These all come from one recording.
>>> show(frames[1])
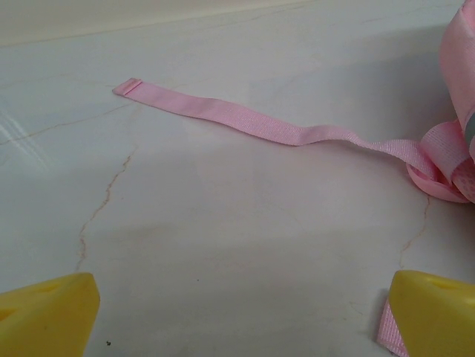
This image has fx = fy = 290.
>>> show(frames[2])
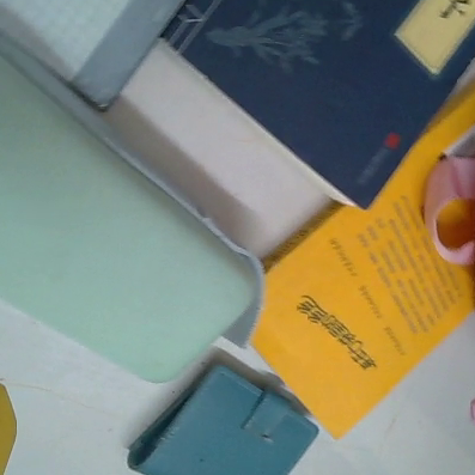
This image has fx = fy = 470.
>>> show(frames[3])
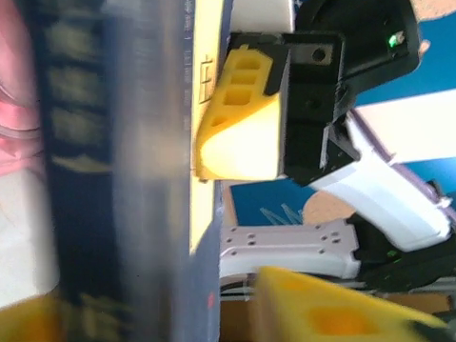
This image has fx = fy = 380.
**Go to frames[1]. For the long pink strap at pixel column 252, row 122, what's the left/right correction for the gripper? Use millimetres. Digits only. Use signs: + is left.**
-9

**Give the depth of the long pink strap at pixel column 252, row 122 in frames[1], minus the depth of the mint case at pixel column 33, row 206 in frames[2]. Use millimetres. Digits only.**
63

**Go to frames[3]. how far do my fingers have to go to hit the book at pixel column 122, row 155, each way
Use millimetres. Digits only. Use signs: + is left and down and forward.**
+12, -46, -18

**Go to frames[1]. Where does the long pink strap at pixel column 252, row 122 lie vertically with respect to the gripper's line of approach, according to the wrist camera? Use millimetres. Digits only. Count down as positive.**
-12

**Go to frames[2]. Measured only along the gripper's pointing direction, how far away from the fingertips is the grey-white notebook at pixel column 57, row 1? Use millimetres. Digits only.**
127

